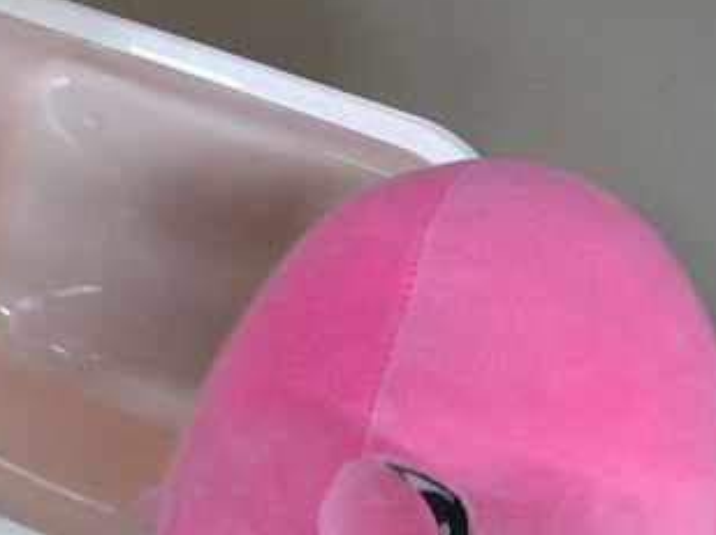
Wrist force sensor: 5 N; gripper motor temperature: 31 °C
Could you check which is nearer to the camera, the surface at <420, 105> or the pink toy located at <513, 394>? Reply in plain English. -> Depth-wise, of the surface at <420, 105> and the pink toy located at <513, 394>, the nearer is the pink toy located at <513, 394>.
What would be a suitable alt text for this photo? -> A soft, rounded plush toy sits in front of a shiny, white-rimmed container.
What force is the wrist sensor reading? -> It reads 5 N.
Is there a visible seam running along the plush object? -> Yes, there is a seam.
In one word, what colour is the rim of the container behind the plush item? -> White
